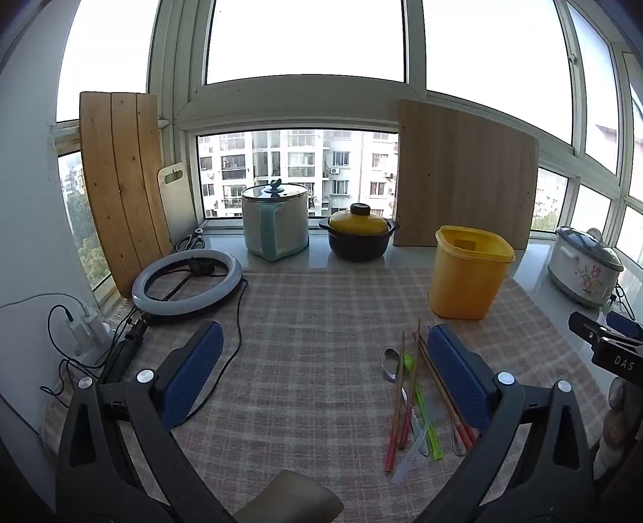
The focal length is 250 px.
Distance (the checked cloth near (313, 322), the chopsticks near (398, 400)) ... 19 centimeters
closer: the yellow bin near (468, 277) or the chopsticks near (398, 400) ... the chopsticks
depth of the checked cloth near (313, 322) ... 41 centimeters
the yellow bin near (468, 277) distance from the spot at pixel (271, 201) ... 42 centimeters
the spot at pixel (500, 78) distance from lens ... 54 centimeters
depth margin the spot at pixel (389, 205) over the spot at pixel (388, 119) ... 19 centimeters
